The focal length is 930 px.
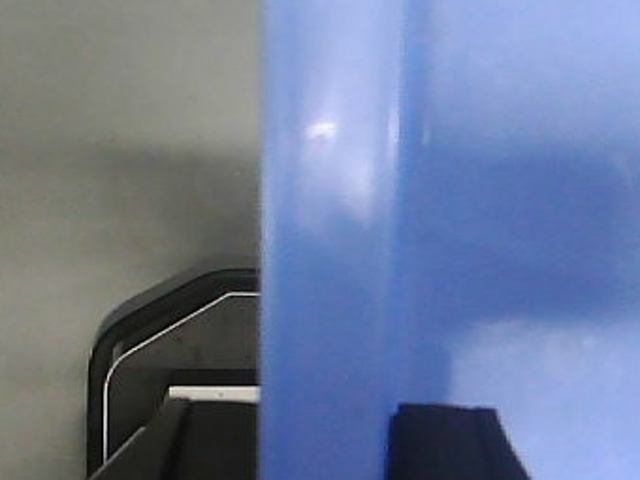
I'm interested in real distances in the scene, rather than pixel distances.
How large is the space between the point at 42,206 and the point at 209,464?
0.922 meters

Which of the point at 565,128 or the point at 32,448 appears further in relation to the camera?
the point at 32,448

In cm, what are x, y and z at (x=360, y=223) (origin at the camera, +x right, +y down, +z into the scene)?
(0.4, -0.2, 9.6)

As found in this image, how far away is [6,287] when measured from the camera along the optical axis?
97.9 cm

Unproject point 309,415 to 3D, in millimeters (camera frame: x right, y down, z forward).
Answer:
(-1, 18, 94)

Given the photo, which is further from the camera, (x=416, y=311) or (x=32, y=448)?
(x=32, y=448)

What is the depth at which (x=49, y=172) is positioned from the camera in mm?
976

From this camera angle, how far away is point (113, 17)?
0.977 metres

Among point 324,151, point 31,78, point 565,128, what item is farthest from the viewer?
point 31,78

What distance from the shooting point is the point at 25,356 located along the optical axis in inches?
39.53

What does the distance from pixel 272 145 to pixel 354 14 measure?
0.052 feet

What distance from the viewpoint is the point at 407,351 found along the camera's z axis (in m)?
0.156

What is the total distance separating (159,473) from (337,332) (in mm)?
23

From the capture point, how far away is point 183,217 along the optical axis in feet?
3.323

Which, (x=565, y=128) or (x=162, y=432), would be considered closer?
(x=162, y=432)

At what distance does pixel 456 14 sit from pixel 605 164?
0.033 meters

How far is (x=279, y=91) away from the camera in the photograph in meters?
0.094

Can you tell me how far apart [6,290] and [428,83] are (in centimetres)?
90.7

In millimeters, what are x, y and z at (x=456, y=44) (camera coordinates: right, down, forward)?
(21, -30, 145)

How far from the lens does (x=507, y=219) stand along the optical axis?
148 millimetres

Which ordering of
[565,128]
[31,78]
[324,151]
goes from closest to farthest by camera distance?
[324,151], [565,128], [31,78]

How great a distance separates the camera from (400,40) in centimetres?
12.0

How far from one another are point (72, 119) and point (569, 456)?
88.6cm
